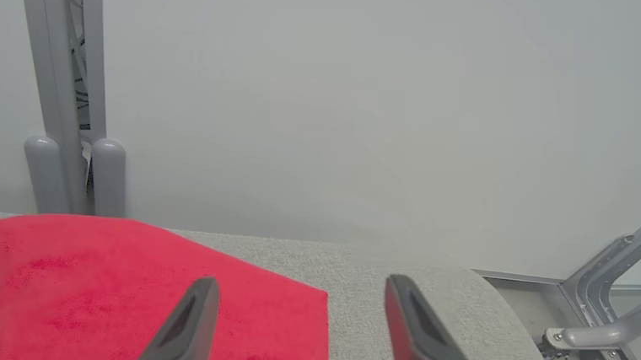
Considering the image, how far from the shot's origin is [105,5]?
1.367 ft

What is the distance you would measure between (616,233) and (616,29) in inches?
19.52

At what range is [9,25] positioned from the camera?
0.404 meters

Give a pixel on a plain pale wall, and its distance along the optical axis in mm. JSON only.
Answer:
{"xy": [432, 42], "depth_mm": 505}

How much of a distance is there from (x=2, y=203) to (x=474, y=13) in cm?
64.7

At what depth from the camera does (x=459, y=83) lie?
55.1 centimetres

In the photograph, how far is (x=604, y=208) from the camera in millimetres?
793

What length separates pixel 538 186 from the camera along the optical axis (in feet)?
2.364

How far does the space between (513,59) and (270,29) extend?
30.0 cm

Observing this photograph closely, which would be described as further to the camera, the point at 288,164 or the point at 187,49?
the point at 288,164

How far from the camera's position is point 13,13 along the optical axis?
39.9cm

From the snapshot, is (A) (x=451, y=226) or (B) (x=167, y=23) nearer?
(B) (x=167, y=23)

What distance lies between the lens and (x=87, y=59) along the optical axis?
17.79 inches

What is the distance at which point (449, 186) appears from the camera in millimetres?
690

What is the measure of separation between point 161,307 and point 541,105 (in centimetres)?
57.7

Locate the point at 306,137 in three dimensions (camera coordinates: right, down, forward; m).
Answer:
(-0.019, -0.057, 0.572)

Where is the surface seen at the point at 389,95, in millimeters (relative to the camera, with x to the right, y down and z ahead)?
(87, -106, 546)

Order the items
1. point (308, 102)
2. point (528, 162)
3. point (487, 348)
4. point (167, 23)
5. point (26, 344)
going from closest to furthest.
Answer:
1. point (26, 344)
2. point (487, 348)
3. point (167, 23)
4. point (308, 102)
5. point (528, 162)

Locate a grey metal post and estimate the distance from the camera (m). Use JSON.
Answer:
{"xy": [60, 45], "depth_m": 0.432}
